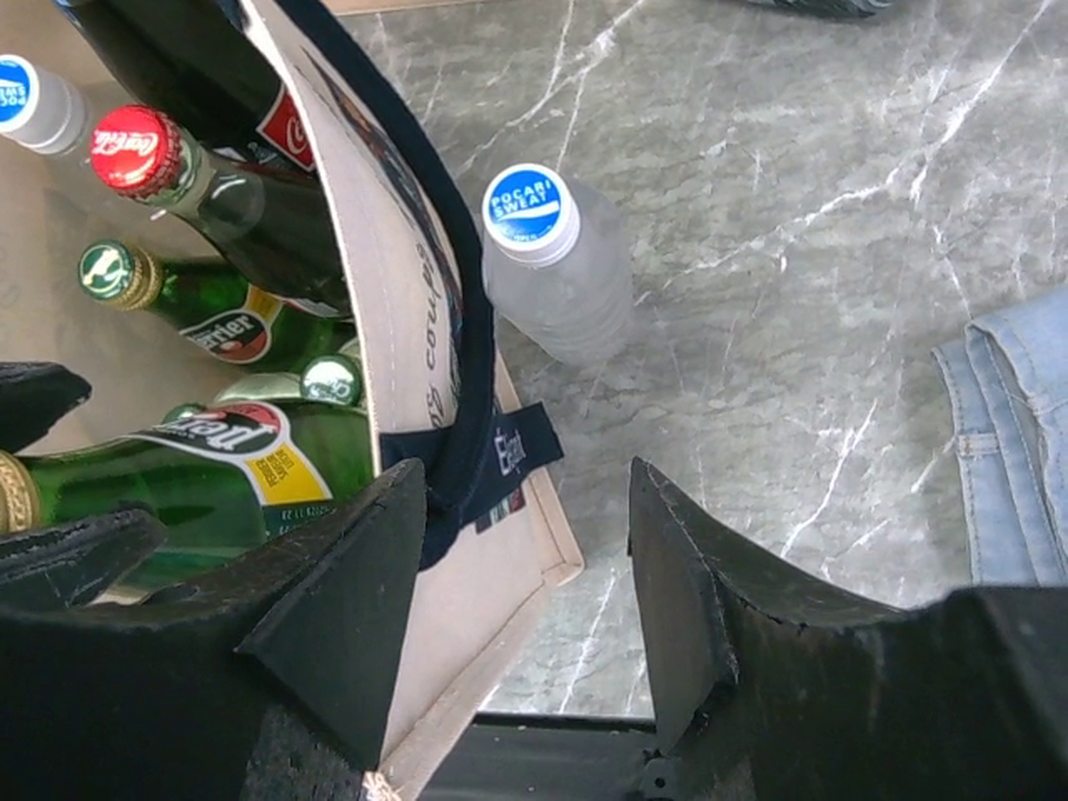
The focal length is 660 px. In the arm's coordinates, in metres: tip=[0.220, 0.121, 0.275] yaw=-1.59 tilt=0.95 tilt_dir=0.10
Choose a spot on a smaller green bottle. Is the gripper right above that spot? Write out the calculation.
Smaller green bottle: at (246, 326)
Where the gripper would land: (614, 451)
Gap right in the image ≈ -0.171 m
Gap up in the image ≈ 0.064 m
Image right, in the arm's axes = (cos(yaw), sin(yaw)) = (cos(-1.59), sin(-1.59)) = (-0.019, -1.000)
Image up, in the arm's axes = (-sin(yaw), cos(yaw)) = (1.000, -0.019)
Move = gap right × image right + gap up × image up = -0.171 × (-0.019, -1.000) + 0.064 × (1.000, -0.019) = (0.067, 0.170) m
New position = tip + move = (0.220, 0.121) + (0.067, 0.170) = (0.287, 0.291) m
Distance to move = √(0.067² + 0.170²) = 0.183 m
Lined up (within 0.02 m)? 0.183 ≥ 0.02, so no
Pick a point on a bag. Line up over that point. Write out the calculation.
Bag: at (443, 399)
Where the gripper would land: (614, 451)
Gap right in the image ≈ -0.041 m
Gap up in the image ≈ 0.021 m
Image right, in the arm's axes = (cos(yaw), sin(yaw)) = (cos(-1.59), sin(-1.59)) = (-0.019, -1.000)
Image up, in the arm's axes = (-sin(yaw), cos(yaw)) = (1.000, -0.019)
Move = gap right × image right + gap up × image up = -0.041 × (-0.019, -1.000) + 0.021 × (1.000, -0.019) = (0.022, 0.041) m
New position = tip + move = (0.220, 0.121) + (0.022, 0.041) = (0.242, 0.162) m
Distance to move = √(0.022² + 0.041²) = 0.047 m
Lined up before moving (within 0.02 m)? 0.047 ≥ 0.02, so no
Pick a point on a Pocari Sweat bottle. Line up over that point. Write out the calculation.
Pocari Sweat bottle: at (558, 254)
Where the gripper would land: (614, 451)
Gap right in the image ≈ -0.003 m
Gap up in the image ≈ 0.071 m
Image right, in the arm's axes = (cos(yaw), sin(yaw)) = (cos(-1.59), sin(-1.59)) = (-0.019, -1.000)
Image up, in the arm's axes = (-sin(yaw), cos(yaw)) = (1.000, -0.019)
Move = gap right × image right + gap up × image up = -0.003 × (-0.019, -1.000) + 0.071 × (1.000, -0.019) = (0.071, 0.002) m
New position = tip + move = (0.220, 0.121) + (0.071, 0.002) = (0.291, 0.123) m
Distance to move = √(0.071² + 0.002²) = 0.071 m
Lined up before moving (within 0.02 m)? 0.071 ≥ 0.02, so no
